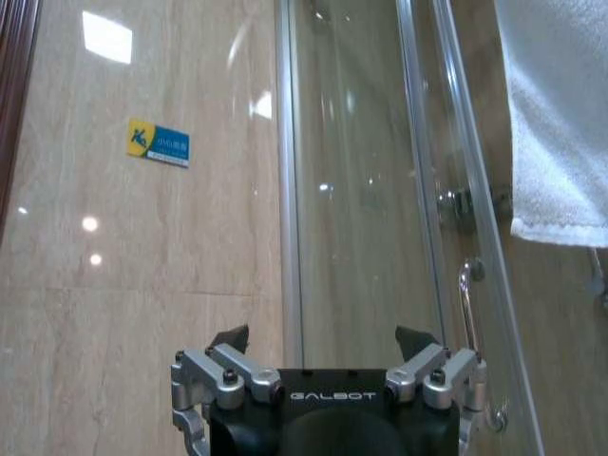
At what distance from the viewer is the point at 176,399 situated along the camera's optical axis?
0.141 m

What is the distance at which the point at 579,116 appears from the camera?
1.006ft

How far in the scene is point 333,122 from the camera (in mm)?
728

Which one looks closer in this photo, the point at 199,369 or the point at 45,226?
the point at 199,369

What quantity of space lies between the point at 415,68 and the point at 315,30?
1.530ft

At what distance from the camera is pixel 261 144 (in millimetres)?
802

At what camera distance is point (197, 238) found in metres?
0.658

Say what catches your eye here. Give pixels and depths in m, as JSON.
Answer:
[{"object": "white towel", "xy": [560, 115], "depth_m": 0.321}]

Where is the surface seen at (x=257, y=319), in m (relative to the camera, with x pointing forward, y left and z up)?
(0.692, 0.111, -0.151)

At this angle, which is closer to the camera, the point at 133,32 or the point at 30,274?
the point at 30,274

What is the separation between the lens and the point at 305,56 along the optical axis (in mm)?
881

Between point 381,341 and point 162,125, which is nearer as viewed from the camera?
point 381,341

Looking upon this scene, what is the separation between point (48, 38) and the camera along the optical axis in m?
0.590

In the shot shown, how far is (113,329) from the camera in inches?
21.39

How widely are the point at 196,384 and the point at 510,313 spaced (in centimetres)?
38.7

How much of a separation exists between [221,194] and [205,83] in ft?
0.706

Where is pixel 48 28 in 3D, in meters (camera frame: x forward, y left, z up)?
(0.594, 0.496, 0.287)

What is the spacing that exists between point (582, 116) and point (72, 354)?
72.7 cm
